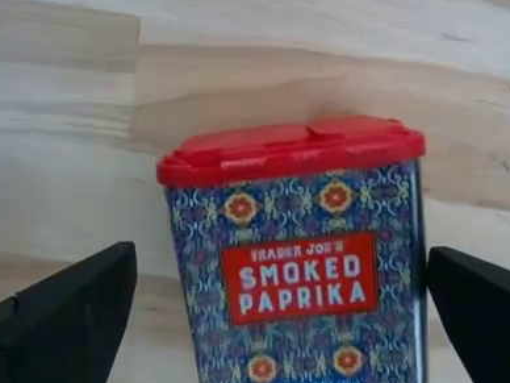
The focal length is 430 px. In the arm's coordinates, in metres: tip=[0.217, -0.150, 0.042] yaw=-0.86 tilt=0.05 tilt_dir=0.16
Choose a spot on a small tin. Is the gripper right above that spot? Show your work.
Small tin: pixel (295, 196)
Spot straight below the gripper: (283, 261)
Error right in the image ≈ 0.001 m
Error up in the image ≈ 0.019 m
Image right, in the arm's axes = (cos(yaw), sin(yaw)) = (cos(-0.86), sin(-0.86)) = (0.652, -0.758)
Image up, in the arm's axes = (-sin(yaw), cos(yaw)) = (0.758, 0.652)
Move = error right × image right + error up × image up = 0.001 × (0.652, -0.758) + 0.019 × (0.758, 0.652) = (0.015, 0.012) m
Goal = tip + move = (0.217, -0.150) + (0.015, 0.012) = (0.232, -0.138) m
Length of the move = √(0.015² + 0.012²) = 0.019 m
Lined up (within 0.02 m)? 0.019 < 0.02, so yes
